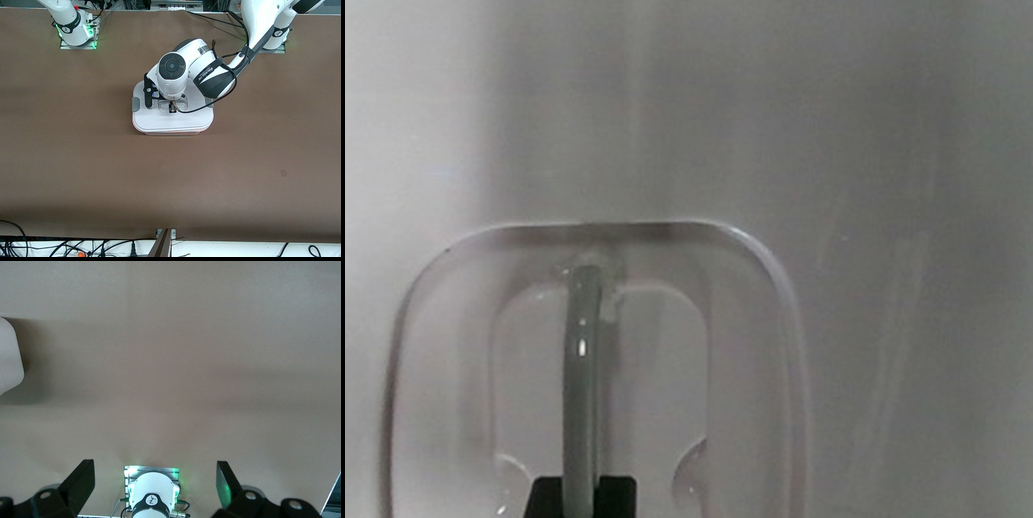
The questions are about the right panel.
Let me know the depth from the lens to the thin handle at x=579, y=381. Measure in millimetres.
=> Its depth is about 171 millimetres.
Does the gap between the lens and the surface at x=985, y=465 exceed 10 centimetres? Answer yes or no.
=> yes
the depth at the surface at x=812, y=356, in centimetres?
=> Roughly 21.7 centimetres from the viewpoint.
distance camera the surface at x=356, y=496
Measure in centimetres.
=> Looks like 19.4 centimetres.
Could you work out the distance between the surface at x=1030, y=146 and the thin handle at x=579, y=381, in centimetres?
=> Around 13.3 centimetres, point to point.
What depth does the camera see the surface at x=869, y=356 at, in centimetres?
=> The depth is 21.9 centimetres.
